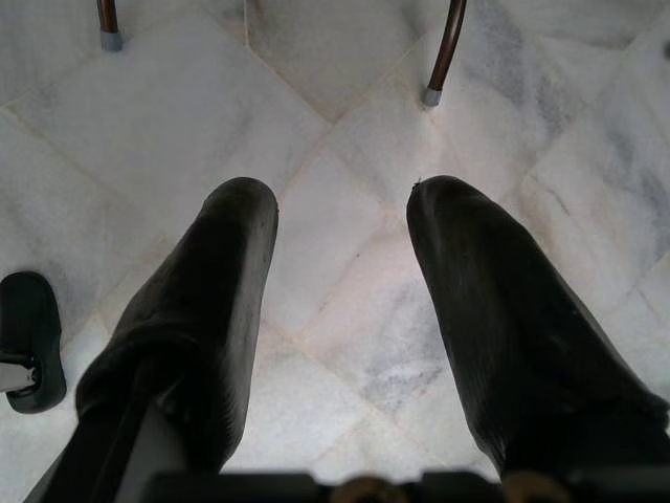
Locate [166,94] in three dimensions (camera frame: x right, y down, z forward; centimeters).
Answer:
(-23.6, -21.1, 59.0)

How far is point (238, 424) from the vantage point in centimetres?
9.0

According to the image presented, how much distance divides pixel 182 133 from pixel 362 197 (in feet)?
0.897

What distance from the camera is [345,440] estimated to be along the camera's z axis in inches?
25.18

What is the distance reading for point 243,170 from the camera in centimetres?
60.7

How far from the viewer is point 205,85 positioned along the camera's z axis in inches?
23.49

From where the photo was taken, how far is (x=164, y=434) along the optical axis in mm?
64

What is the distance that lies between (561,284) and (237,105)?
23.47 inches

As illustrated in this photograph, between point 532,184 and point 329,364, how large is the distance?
424mm

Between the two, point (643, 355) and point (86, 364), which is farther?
point (643, 355)

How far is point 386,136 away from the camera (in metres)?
0.631

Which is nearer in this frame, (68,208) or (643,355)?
(68,208)

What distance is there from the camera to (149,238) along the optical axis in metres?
0.593

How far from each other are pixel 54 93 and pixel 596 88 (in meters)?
0.815

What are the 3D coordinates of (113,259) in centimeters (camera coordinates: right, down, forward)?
(-31.0, 2.0, 58.7)

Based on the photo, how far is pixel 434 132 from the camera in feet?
2.101

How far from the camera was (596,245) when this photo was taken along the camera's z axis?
68.8 cm

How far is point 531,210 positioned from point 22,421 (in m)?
0.807

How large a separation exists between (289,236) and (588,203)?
488mm

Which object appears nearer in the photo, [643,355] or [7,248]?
[7,248]

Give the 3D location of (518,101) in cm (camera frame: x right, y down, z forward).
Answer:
(29.0, -22.6, 65.9)
